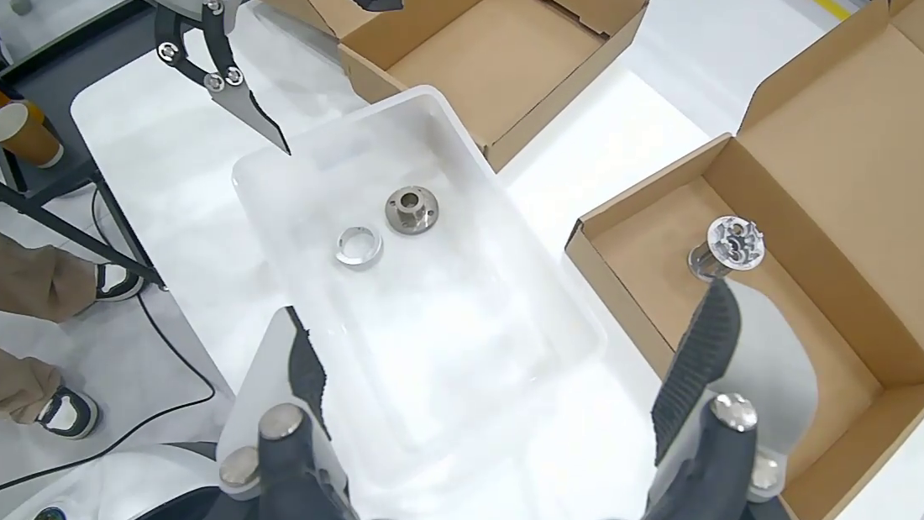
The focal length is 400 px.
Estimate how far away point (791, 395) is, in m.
0.081
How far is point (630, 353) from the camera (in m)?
0.405
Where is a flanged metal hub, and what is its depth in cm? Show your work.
Position in the image: (412, 211)
Edge pixels: (386, 219), (436, 202)
Span in the image = √((436 - 386)² + (219 - 202)²) = 53 px
Actual span ≈ 5.5 cm
Depth = focal length · actual span / span in the image = 400 · 5.5 / 53 = 41.5 cm
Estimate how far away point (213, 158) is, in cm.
44.0
